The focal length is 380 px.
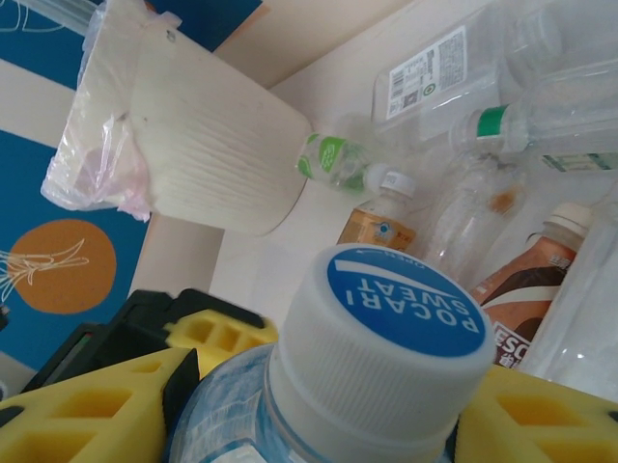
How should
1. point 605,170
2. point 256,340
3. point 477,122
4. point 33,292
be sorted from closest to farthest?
1. point 256,340
2. point 605,170
3. point 477,122
4. point 33,292

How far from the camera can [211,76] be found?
1.498ft

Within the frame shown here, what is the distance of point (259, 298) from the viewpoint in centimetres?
57.0

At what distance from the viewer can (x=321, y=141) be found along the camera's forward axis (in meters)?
0.45

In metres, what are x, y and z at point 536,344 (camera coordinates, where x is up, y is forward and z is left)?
(-0.063, 0.207, -0.127)

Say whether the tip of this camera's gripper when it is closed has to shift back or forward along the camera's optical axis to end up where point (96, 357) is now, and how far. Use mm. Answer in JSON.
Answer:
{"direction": "forward", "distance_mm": 50}

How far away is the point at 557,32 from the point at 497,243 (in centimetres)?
16.8

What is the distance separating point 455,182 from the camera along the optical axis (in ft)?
0.99

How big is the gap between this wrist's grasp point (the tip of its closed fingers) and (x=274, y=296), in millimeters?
449

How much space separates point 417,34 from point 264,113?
210mm

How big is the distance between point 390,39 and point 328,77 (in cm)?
12.4

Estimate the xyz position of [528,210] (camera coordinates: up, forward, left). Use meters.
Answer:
(0.016, 0.288, -0.170)

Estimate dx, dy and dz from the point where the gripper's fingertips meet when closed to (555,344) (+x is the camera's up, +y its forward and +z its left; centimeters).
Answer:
(-2.7, 10.7, -13.1)

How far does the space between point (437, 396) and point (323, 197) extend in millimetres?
461

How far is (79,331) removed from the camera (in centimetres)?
15.6

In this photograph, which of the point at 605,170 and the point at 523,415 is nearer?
the point at 523,415

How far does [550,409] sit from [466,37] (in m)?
0.33

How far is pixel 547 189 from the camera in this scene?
0.924ft

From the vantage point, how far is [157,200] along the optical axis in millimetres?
451

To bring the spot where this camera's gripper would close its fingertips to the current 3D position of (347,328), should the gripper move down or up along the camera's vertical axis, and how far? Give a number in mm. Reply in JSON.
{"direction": "up", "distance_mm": 20}

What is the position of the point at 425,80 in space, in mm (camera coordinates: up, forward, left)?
(138, 346, -108)

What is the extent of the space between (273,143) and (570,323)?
38.6cm

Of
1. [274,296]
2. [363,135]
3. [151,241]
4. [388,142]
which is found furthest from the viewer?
[151,241]

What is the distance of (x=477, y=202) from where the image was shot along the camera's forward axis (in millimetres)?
306

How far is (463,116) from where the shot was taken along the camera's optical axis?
1.035 ft

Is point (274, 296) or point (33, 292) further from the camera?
point (33, 292)

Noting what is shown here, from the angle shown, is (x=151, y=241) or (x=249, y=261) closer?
(x=249, y=261)
